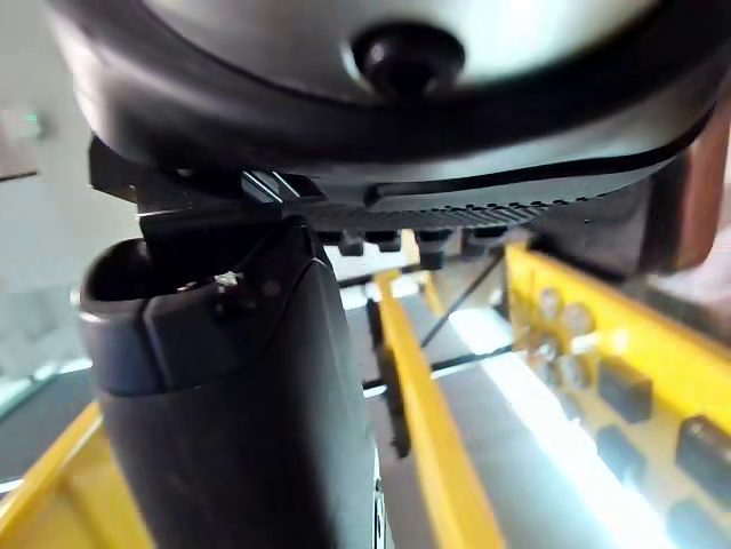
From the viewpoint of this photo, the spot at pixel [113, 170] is 7 cm away.
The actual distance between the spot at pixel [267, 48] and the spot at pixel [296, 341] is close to 4 cm.
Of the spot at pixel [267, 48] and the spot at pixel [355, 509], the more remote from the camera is the spot at pixel [355, 509].
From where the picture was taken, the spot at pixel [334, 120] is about 5 cm away.
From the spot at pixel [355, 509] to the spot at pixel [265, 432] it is 4 cm.
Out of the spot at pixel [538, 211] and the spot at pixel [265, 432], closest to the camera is the spot at pixel [265, 432].
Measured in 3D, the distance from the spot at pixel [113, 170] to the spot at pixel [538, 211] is 10 cm.
